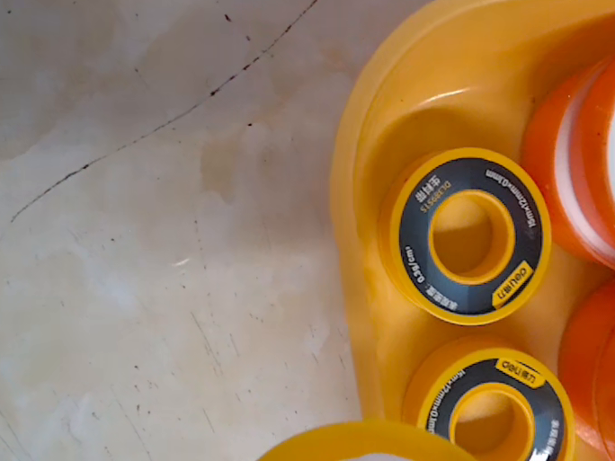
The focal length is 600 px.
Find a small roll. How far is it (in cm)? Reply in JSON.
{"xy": [465, 214], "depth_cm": 20.4}
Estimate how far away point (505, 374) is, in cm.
19.5
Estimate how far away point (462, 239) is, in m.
0.205
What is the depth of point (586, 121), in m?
0.176
